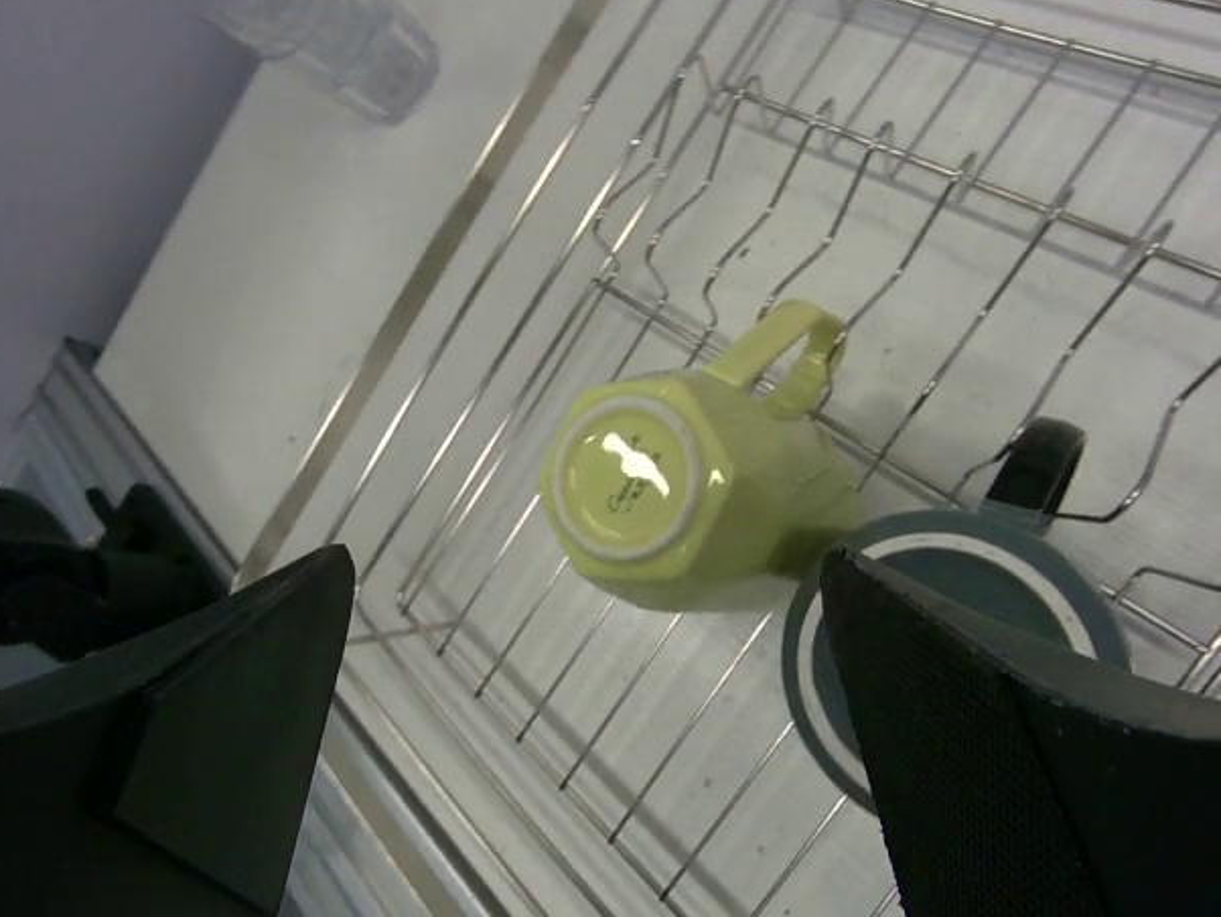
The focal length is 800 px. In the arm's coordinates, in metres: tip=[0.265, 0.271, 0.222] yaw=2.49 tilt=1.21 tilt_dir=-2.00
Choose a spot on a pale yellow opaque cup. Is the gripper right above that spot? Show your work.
Pale yellow opaque cup: pixel (684, 471)
Spot straight below the gripper: (758, 583)
Error right in the image ≈ -0.008 m
Error up in the image ≈ 0.028 m
Image right, in the arm's axes = (cos(yaw), sin(yaw)) = (cos(2.49), sin(2.49)) = (-0.795, 0.606)
Image up, in the arm's axes = (-sin(yaw), cos(yaw)) = (-0.606, -0.795)
Move = error right · image right + error up · image up = -0.008 · (-0.795, 0.606) + 0.028 · (-0.606, -0.795) = (-0.011, -0.027) m
Goal = tip + move = (0.265, 0.271) + (-0.011, -0.027) = (0.254, 0.244) m
Distance to move = √((-0.011)² + (-0.027)²) = 0.029 m
Lined up (within 0.02 m)? 0.029 ≥ 0.02, so no
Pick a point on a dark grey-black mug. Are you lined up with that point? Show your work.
Dark grey-black mug: pixel (1002, 571)
Spot straight below the gripper: (758, 583)
Error right in the image ≈ 0.066 m
Error up in the image ≈ -0.001 m
Image right, in the arm's axes = (cos(yaw), sin(yaw)) = (cos(2.49), sin(2.49)) = (-0.795, 0.606)
Image up, in the arm's axes = (-sin(yaw), cos(yaw)) = (-0.606, -0.795)
Move = error right · image right + error up · image up = 0.066 · (-0.795, 0.606) + (-0.001) · (-0.606, -0.795) = (-0.052, 0.041) m
Goal = tip + move = (0.265, 0.271) + (-0.052, 0.041) = (0.213, 0.312) m
Distance to move = √((-0.052)² + 0.041²) = 0.066 m
Lined up (within 0.02 m)? 0.066 ≥ 0.02, so no
